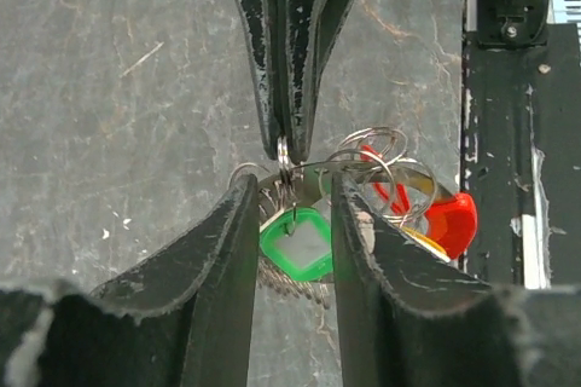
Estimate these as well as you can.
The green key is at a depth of 6.4 inches.
